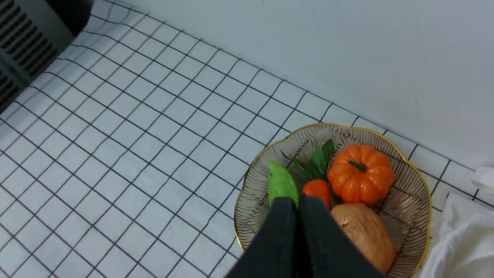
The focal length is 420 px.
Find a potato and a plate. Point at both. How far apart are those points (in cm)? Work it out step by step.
Potato: at (364, 233), depth: about 48.8 cm
Plate: at (417, 185), depth: about 52.6 cm
Gap across the image: about 8.9 cm
Depth gap = 52.6 - 48.8 = 3.8 cm
Distance = sqrt(gap across the image^2 + depth gap^2) = sqrt(8.9^2 + 3.8^2) = 9.7 cm
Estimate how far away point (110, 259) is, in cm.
61.4
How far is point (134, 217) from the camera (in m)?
0.642
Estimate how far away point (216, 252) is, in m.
0.583
